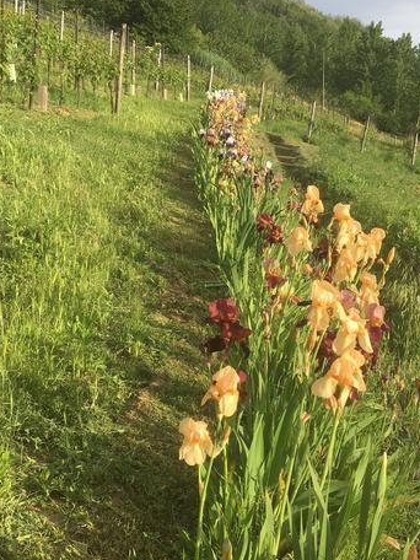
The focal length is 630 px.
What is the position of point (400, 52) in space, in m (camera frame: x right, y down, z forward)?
(12.92, -15.34, 42.77)

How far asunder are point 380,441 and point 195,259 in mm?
3746

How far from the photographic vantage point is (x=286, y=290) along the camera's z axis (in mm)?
2852

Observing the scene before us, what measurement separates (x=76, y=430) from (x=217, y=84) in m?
37.8

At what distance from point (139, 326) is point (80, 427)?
135 centimetres

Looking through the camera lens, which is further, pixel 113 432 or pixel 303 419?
pixel 113 432

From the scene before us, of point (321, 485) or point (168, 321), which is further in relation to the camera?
point (168, 321)

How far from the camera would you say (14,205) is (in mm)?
5616

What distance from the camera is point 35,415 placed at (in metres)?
2.97

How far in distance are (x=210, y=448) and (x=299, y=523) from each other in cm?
66

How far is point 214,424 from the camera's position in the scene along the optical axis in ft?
9.50

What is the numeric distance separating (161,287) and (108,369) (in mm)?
1609

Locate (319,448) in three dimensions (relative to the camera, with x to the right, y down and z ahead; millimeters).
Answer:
(406, 624, 2267)

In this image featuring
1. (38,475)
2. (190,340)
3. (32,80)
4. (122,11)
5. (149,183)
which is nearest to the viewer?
(38,475)

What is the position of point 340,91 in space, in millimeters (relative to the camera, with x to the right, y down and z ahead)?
(9770, -13988, 47191)

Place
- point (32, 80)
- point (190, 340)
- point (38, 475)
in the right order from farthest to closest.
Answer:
point (32, 80), point (190, 340), point (38, 475)

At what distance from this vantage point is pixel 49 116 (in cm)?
1283

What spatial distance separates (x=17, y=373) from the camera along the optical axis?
125 inches

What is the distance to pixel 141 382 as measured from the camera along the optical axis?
3.60 m

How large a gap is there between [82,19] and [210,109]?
121 feet

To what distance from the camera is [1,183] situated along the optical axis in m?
6.33

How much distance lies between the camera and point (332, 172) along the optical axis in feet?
43.0

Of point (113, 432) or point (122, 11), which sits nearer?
point (113, 432)
